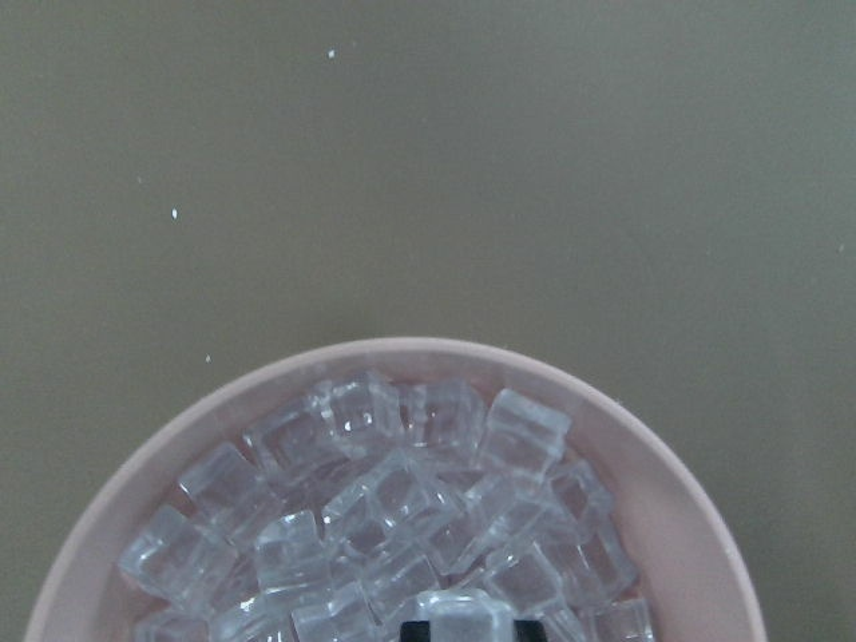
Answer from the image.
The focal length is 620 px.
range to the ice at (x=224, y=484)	193mm
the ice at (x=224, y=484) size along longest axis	30mm
